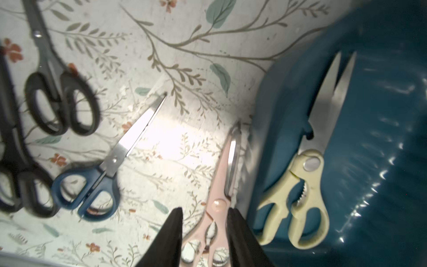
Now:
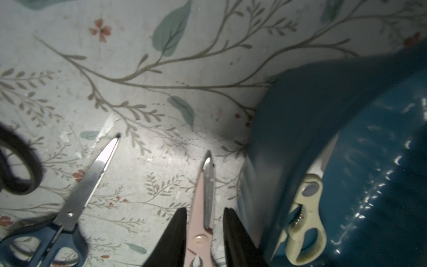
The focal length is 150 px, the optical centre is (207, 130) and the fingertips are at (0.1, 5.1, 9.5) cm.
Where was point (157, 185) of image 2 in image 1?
[188, 145]
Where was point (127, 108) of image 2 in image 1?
[176, 71]
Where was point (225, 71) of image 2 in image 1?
[262, 45]
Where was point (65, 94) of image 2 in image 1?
[131, 53]
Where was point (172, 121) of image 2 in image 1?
[211, 86]
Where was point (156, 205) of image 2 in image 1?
[184, 166]
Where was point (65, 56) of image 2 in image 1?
[138, 22]
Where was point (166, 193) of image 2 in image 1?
[195, 154]
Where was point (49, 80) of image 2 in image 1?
[121, 40]
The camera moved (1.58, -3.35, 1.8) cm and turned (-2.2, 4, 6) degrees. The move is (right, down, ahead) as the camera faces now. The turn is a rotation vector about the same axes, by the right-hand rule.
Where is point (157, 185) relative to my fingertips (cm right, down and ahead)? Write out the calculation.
Same point in image 1: (188, 145)
Lens distortion: small
With the camera's turn undone = (188, 145) rotated by (2.2, -4, -6) degrees = (179, 142)
Disparity in y = 142 − 185 = -43 px
Pixels from centre = 142 − 130 = 12 px
Depth = (focal length × move down − pixels from centre × move ahead) ÷ disparity = (150 × (-3.35) − 12 × 1.8) ÷ (-43) = (-502.5 − 21.6) ÷ (-43) = -524.1 ÷ (-43) = 12.2 cm
Right of the camera ≈ -4.1 cm
Down from the camera ≈ 4.1 cm
Offset = (right, down, depth) − fingertips = (-4.1, 4.1, 12.2) − (0.1, 5.1, 9.5) = (-4.2, -1.0, 2.7) cm
Between the fingers? no
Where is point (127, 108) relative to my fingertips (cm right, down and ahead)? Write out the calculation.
Same point in image 1: (176, 71)
Lens distortion: small
With the camera's turn undone = (176, 71) rotated by (2.2, -4, -6) degrees = (158, 67)
Disparity in y = 67 − 108 = -41 px
Pixels from centre = 67 − 130 = -63 px
Depth = (focal length × move down − pixels from centre × move ahead) ÷ disparity = (150 × (-3.35) − (-63) × 1.8) ÷ (-41) = (-502.5 − (-113.4)) ÷ (-41) = -389.1 ÷ (-41) = 9.5 cm
Right of the camera = (x − centre x) × depth ÷ focal length = (127 − 207) × 9.5 ÷ 150 = -5.1 cm
Down from the camera = (y − centre y) × depth ÷ focal length = (108 − 130) × 9.5 ÷ 150 = -1.4 cm
Offset = (right, down, depth) − fingertips = (-5.1, -1.4, 9.5) − (0.1, 5.1, 9.5) = (-5.2, -6.5, 0.0) cm
Between the fingers? no
